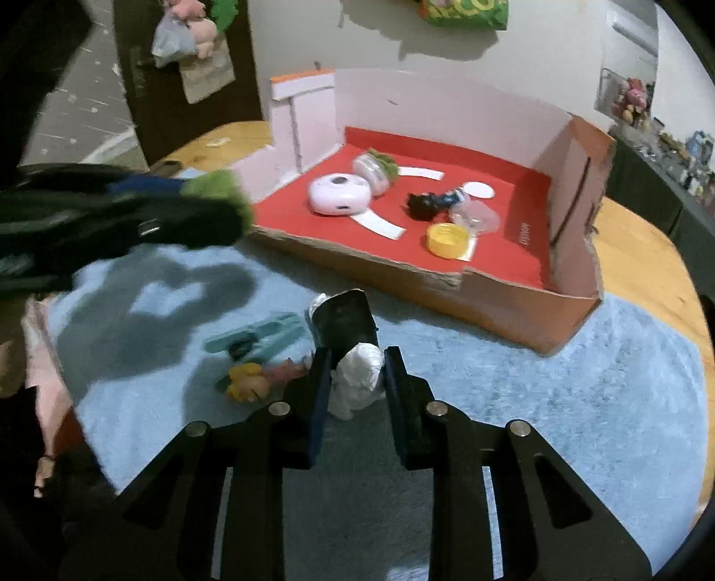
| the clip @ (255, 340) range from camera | 14.5 cm |
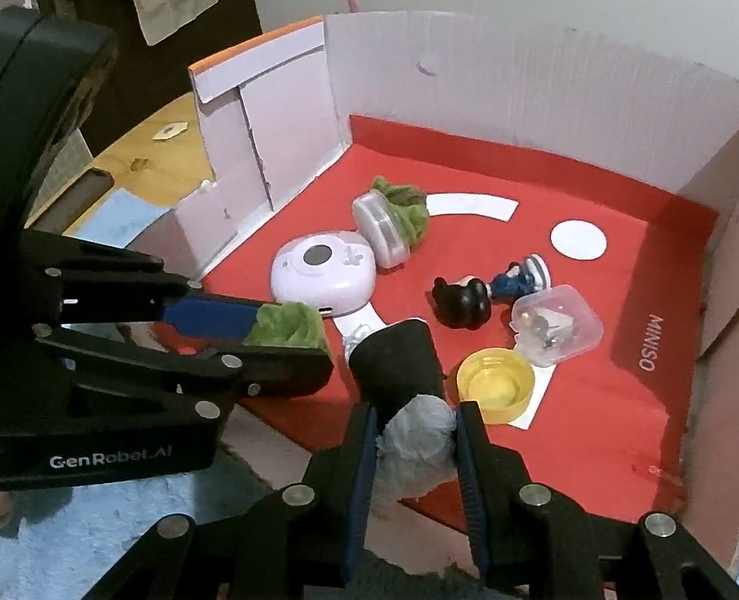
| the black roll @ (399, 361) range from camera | 12.8 cm |
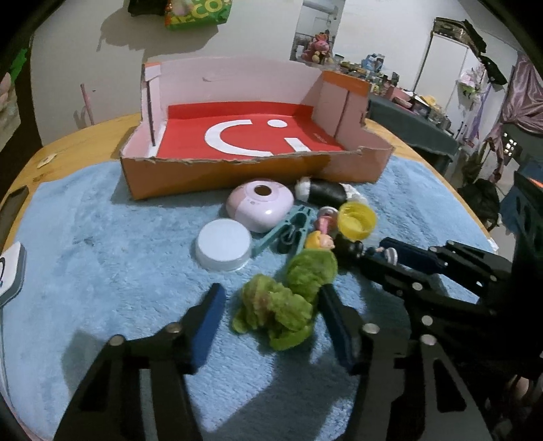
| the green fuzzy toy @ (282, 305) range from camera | 10.1 cm |
